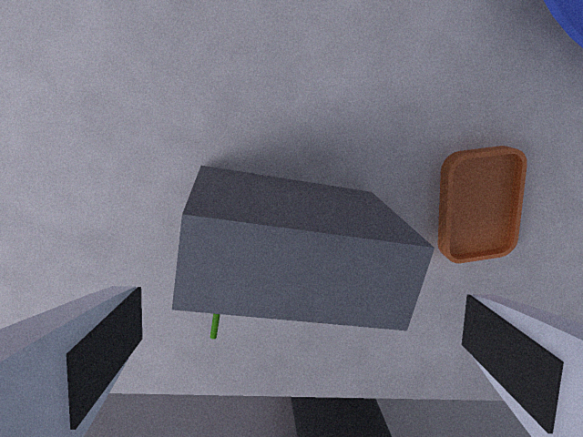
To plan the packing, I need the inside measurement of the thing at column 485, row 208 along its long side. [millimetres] 74
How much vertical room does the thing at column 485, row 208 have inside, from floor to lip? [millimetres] 8
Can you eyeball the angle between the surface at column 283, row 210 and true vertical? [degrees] 0
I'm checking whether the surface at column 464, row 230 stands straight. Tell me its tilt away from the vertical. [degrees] 90
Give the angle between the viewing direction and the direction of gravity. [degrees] 21
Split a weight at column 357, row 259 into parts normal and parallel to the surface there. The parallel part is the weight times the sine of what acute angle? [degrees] 0
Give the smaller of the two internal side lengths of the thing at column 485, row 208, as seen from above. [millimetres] 49
